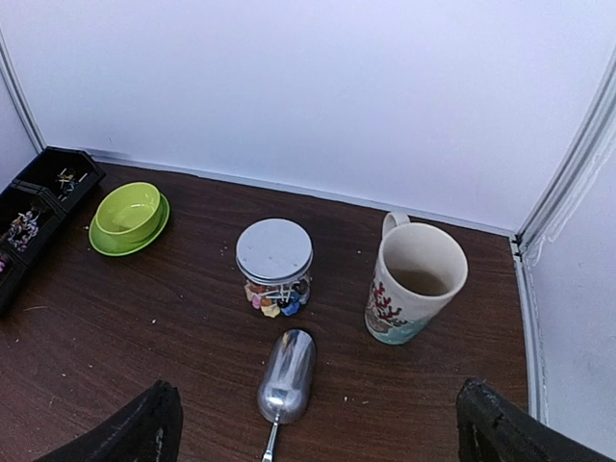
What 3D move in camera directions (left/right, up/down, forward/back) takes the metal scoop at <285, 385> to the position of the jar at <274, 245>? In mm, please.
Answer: left 13, up 147, forward 43
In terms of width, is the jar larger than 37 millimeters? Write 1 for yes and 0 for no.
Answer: 1
